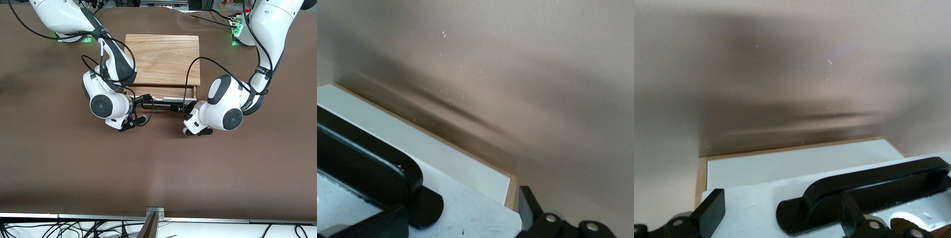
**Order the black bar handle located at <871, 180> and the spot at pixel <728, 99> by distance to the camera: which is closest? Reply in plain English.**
The black bar handle located at <871, 180> is nearer the lens.

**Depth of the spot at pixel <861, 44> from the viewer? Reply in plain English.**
Looks like 259 mm.

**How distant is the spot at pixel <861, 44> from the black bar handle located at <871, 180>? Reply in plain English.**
roughly 183 mm

